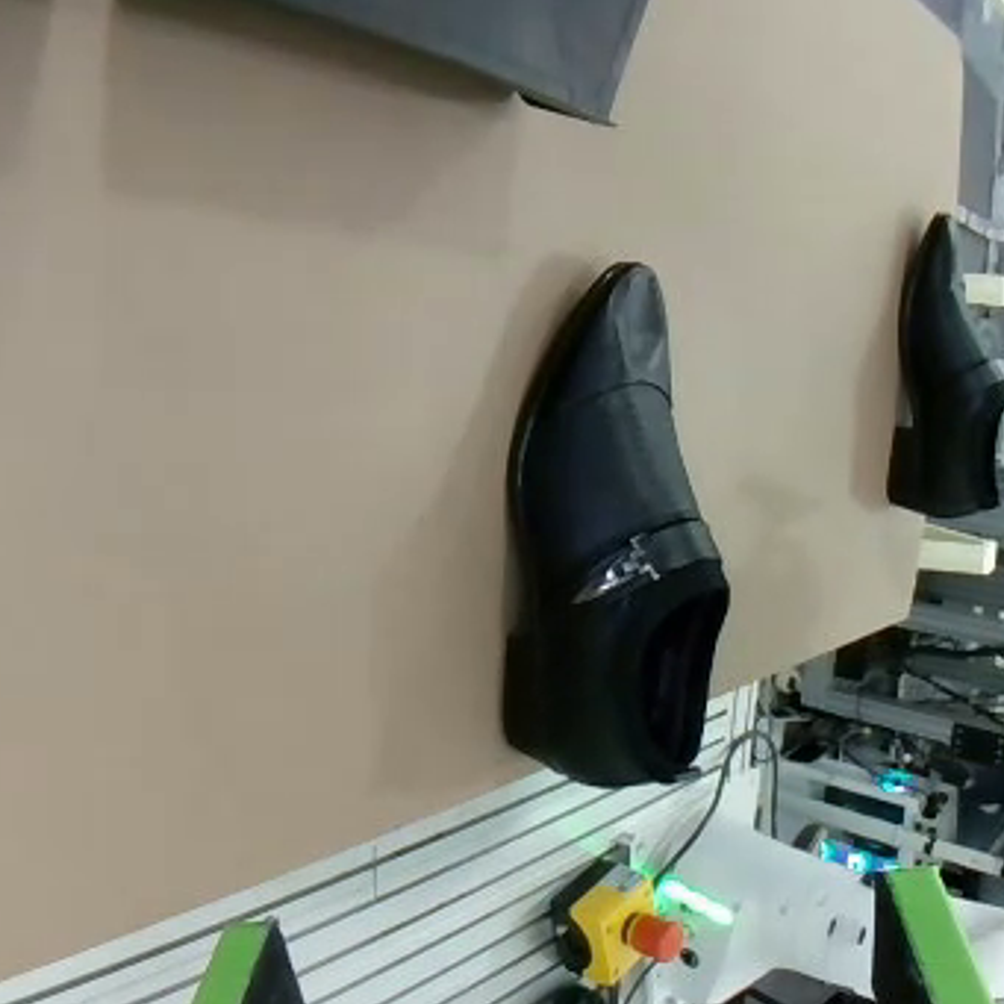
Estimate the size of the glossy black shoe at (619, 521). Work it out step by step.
Actual size ≈ 26.5 cm
Endpoints: (612, 785), (626, 267)
Size in pixels = √((626 - 612)² + (785 - 267)²) = 518 px
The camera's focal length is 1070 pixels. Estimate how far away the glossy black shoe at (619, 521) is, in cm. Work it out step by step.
Distance = focal length · actual size / size in pixels = 1070 · 26.5 / 518 = 54.7 cm
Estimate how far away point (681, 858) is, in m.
1.010
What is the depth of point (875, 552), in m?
0.959
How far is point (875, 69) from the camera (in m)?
0.771
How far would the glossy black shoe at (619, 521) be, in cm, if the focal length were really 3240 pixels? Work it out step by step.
Distance = focal length · actual size / size in pixels = 3240 · 26.5 / 518 = 165.8 cm
